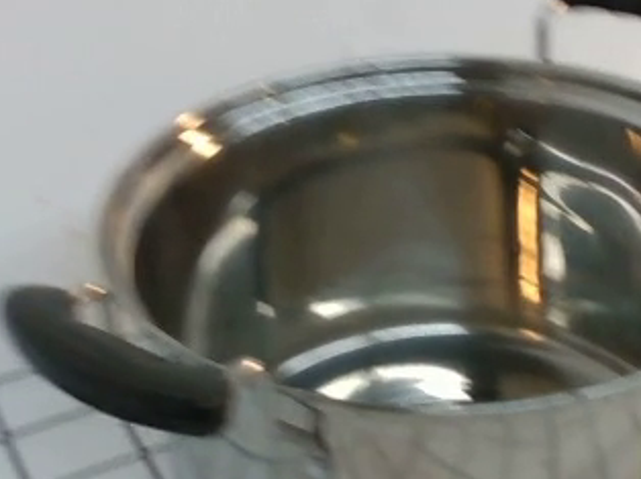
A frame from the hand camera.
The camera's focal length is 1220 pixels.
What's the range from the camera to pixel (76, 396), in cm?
31.3 centimeters
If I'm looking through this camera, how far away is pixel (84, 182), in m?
0.570 meters
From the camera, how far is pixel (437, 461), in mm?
329 millimeters
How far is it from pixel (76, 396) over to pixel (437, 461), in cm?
9.8 centimeters
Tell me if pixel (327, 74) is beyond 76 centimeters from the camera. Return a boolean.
false
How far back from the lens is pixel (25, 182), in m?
0.556 meters
